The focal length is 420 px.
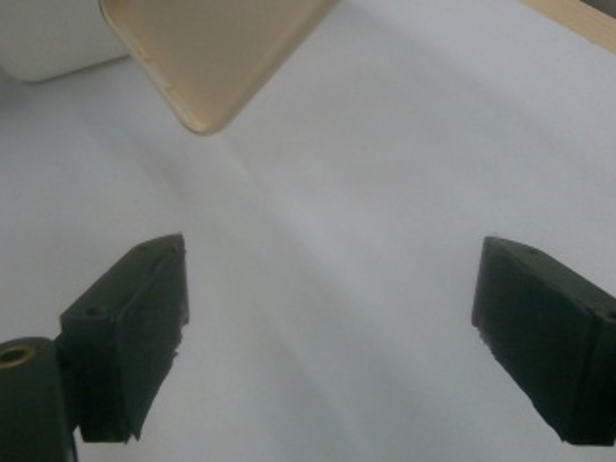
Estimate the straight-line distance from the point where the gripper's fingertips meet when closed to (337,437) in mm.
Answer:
85

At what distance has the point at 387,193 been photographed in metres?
0.230

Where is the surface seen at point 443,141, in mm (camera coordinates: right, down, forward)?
(81, -54, 254)

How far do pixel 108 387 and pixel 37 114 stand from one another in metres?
0.246

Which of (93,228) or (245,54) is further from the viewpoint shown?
(93,228)

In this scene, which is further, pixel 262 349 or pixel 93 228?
pixel 93 228

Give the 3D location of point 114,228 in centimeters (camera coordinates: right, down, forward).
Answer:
(-9.8, -0.1, 20.8)

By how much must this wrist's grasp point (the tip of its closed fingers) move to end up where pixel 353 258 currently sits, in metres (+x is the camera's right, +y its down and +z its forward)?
(0.017, 0.005, 0.092)

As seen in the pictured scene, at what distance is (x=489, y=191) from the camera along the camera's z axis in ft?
0.767

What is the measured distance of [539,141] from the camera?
25.7cm

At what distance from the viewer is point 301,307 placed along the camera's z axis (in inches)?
7.45

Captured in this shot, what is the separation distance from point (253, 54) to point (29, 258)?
0.144m

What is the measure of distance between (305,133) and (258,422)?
16.2 cm

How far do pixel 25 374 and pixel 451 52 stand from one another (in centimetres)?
32.1

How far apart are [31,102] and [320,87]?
18.3cm

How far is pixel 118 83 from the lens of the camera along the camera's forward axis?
26.8cm

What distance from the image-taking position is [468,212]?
0.739ft

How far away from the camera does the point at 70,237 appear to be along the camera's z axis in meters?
0.204

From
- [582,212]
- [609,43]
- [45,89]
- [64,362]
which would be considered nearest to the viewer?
[64,362]

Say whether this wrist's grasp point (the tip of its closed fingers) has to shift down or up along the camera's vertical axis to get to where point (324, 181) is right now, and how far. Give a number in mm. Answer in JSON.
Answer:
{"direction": "up", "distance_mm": 36}

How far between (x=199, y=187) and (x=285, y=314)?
3.44 inches

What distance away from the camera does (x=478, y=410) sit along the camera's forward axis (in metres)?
0.169

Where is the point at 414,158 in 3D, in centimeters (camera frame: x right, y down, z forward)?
(6.2, -4.2, 24.5)

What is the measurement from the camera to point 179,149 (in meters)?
0.240

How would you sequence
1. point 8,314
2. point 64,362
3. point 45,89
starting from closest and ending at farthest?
1. point 64,362
2. point 8,314
3. point 45,89

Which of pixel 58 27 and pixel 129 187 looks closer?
pixel 129 187

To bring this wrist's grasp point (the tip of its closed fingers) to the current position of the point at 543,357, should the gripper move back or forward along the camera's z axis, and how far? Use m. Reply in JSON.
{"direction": "back", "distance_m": 0.035}
